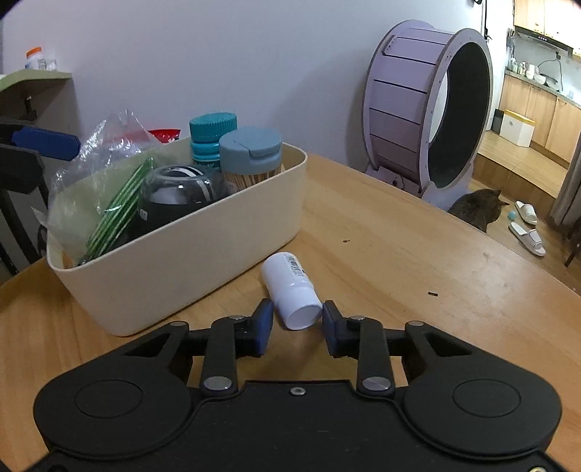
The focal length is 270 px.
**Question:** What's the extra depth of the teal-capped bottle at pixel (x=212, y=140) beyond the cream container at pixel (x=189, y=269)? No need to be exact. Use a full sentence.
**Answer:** Compared with the cream container at pixel (x=189, y=269), the teal-capped bottle at pixel (x=212, y=140) is farther from the lens by 6 cm.

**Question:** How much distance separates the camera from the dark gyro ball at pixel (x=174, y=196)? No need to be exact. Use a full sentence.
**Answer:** The range from the camera to the dark gyro ball at pixel (x=174, y=196) is 16 cm.

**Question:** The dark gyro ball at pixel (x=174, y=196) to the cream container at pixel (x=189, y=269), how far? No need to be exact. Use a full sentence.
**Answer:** From the dark gyro ball at pixel (x=174, y=196) to the cream container at pixel (x=189, y=269) it is 5 cm.

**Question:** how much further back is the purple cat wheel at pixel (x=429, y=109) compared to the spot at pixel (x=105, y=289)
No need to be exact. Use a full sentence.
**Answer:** The depth offset of the purple cat wheel at pixel (x=429, y=109) relative to the spot at pixel (x=105, y=289) is 61 cm.

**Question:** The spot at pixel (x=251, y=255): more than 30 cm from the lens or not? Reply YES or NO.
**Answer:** NO.

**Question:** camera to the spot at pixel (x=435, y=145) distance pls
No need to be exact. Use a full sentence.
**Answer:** Looking through the camera, the spot at pixel (x=435, y=145) is about 132 cm away.

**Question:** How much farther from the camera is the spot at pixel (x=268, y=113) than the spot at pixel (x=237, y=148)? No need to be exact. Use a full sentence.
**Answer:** The difference in camera distance, the spot at pixel (x=268, y=113) minus the spot at pixel (x=237, y=148), is 67 cm.

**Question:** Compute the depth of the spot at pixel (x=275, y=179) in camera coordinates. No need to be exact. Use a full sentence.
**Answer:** From the viewpoint of this photo, the spot at pixel (x=275, y=179) is 16 cm away.

